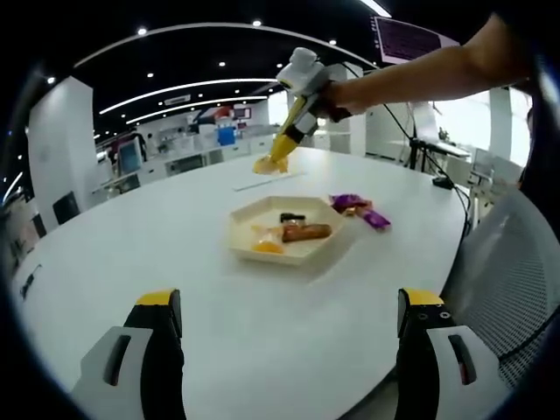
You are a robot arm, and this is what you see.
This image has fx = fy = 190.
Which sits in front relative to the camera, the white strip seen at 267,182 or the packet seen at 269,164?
the packet

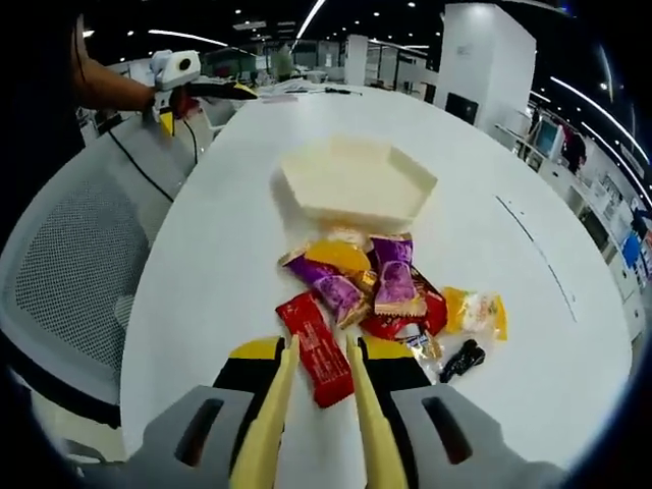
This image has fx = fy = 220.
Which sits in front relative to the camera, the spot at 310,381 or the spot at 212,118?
the spot at 310,381

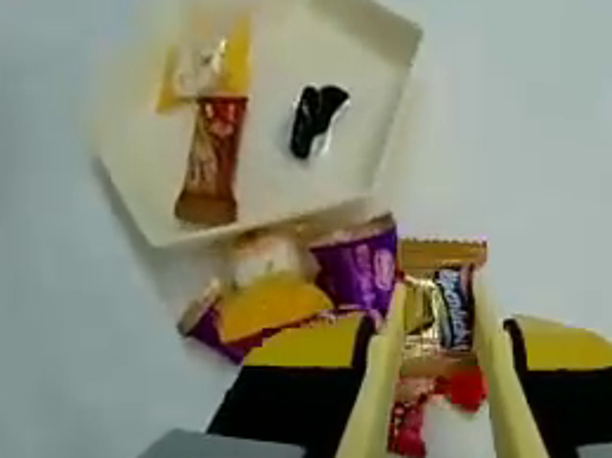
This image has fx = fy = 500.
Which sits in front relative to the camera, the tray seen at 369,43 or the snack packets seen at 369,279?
the snack packets

